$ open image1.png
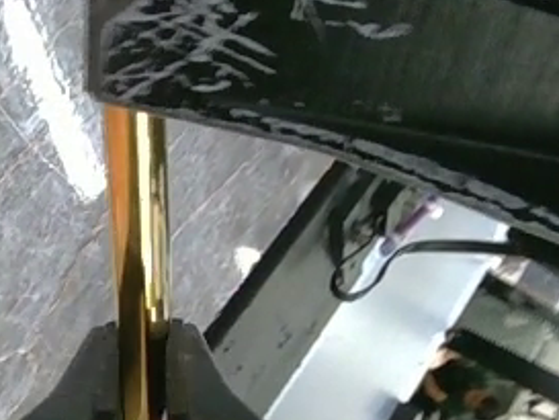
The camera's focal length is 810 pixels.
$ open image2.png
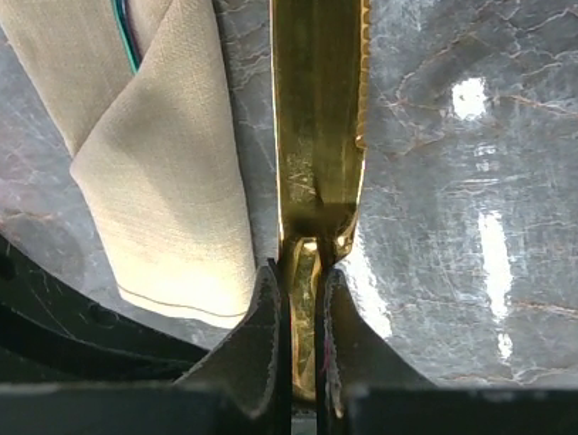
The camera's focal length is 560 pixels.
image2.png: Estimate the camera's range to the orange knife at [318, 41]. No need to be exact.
I'd say 4 in.
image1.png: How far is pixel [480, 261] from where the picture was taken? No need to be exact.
38 in, roughly.
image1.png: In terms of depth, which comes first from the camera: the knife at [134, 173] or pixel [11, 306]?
The knife at [134, 173] sits closer.
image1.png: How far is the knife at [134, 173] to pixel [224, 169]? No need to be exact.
Somewhere around 7 in.
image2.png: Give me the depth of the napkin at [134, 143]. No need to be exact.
It's roughly 8 in from the lens.
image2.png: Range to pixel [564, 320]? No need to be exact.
Maybe 8 in.
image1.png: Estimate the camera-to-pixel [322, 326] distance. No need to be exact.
Close to 19 in.
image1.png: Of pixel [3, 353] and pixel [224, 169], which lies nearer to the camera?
It looks like pixel [3, 353] is nearer.
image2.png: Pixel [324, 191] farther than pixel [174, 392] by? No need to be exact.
Estimated 4 in.
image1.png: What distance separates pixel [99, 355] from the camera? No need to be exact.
About 5 in.
